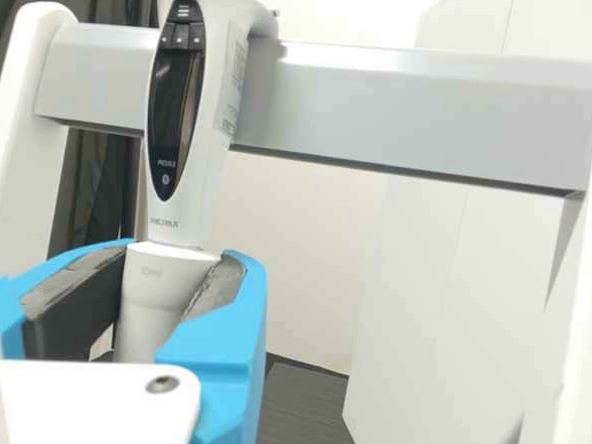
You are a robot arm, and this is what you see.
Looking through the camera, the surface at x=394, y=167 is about 7.1 inches away.
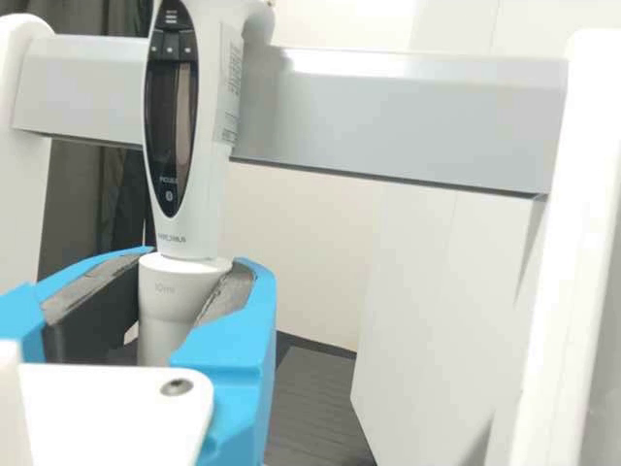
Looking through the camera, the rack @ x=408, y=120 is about 6.4 inches away.
